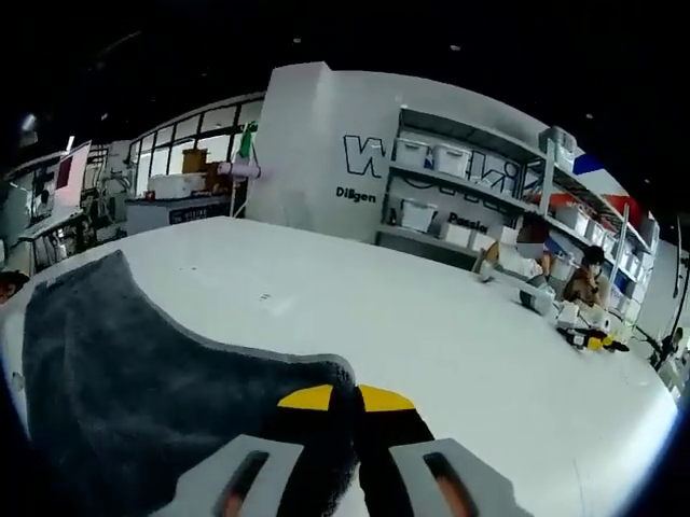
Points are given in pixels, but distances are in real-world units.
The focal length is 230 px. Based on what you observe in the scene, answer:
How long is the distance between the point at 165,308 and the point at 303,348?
231 millimetres

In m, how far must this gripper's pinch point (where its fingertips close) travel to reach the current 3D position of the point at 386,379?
0.140

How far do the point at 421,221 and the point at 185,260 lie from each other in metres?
1.905

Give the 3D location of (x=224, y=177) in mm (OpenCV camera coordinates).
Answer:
(-1472, -1230, 2281)

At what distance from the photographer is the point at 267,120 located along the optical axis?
6.904ft

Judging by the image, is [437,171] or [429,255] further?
[429,255]

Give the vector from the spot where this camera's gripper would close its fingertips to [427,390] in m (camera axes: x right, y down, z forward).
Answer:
(0.085, 0.078, 0.108)

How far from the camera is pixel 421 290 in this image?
0.534m

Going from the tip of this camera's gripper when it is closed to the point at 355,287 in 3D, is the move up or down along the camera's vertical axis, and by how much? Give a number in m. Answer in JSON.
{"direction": "up", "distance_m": 0.037}

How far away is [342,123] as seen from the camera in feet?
7.085

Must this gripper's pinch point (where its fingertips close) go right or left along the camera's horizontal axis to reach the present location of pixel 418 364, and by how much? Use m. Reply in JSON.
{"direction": "right", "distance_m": 0.085}

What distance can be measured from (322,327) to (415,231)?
1.806 m

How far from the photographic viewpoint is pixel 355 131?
2174 mm

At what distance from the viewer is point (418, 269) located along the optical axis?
701mm

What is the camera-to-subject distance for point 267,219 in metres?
2.548

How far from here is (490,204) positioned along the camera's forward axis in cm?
207.4

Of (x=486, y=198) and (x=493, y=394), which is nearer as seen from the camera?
(x=493, y=394)

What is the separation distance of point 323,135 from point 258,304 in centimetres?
250.2

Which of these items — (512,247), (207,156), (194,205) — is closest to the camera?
(512,247)

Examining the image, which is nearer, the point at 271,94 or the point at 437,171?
the point at 437,171

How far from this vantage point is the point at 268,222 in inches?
100.95

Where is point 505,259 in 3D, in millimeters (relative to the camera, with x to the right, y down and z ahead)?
(1061, -131, 1254)

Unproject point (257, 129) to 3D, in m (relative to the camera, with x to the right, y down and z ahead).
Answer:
(-1.085, -1.813, 2.185)

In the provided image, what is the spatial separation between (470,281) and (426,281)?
0.724 feet

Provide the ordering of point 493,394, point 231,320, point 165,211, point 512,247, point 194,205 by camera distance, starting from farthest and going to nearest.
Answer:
point 194,205, point 165,211, point 512,247, point 231,320, point 493,394

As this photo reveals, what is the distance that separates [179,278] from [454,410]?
50.4cm

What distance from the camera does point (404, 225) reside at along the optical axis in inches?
79.20
